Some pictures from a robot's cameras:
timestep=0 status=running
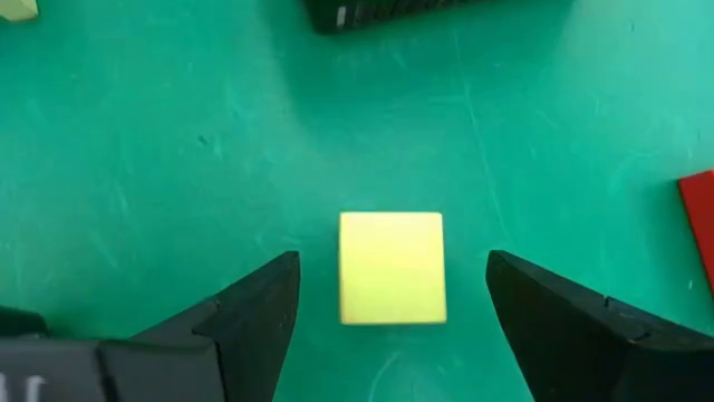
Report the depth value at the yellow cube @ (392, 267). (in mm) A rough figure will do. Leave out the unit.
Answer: 109
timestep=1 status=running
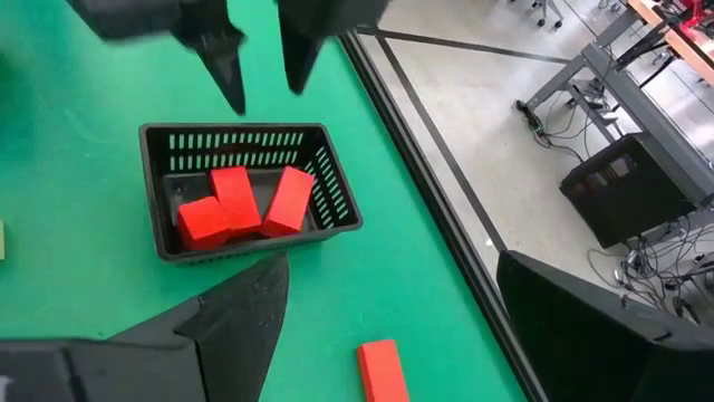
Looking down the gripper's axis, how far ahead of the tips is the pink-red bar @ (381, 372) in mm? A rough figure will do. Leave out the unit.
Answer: 116
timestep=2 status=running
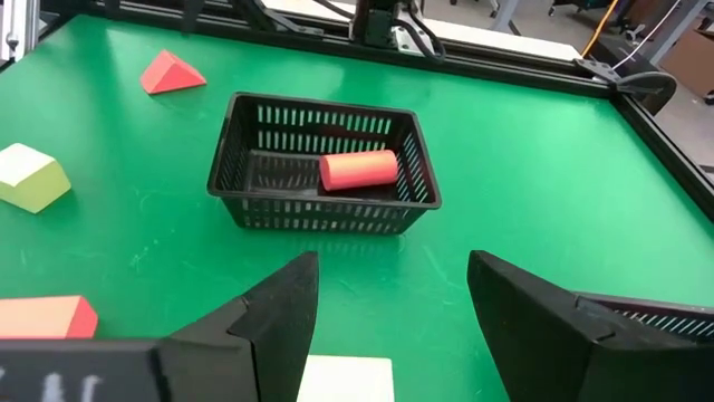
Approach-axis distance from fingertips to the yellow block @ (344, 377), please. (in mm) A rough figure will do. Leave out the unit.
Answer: 42
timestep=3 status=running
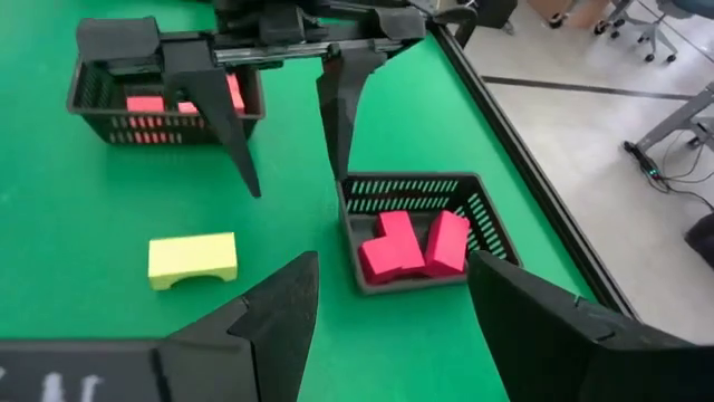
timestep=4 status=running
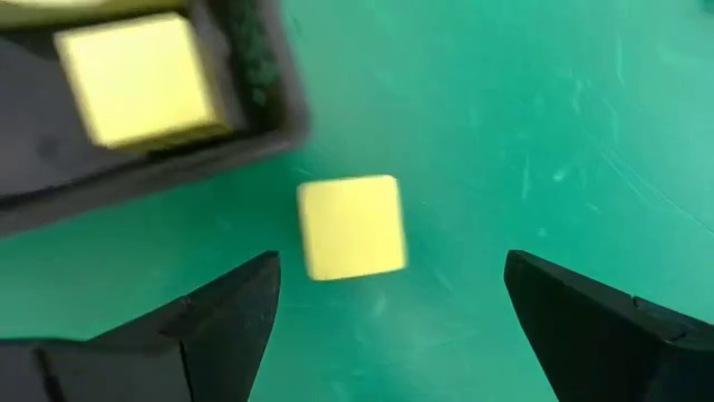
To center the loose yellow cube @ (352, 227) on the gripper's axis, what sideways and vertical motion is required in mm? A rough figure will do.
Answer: 12 to the left, 18 up
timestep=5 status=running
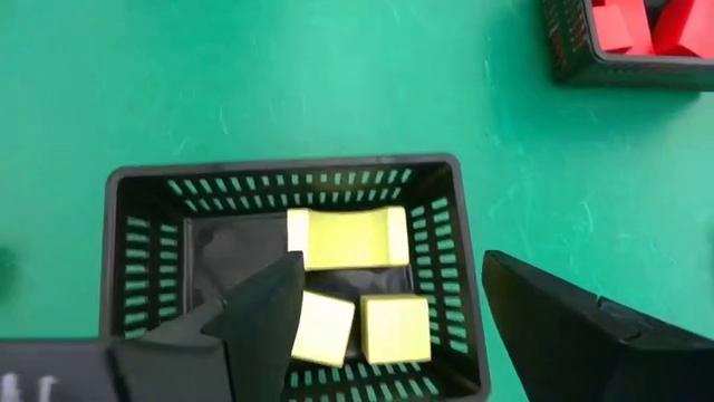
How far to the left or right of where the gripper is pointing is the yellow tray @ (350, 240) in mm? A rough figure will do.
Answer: 15 to the left
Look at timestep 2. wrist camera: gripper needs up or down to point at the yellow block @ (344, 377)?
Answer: down
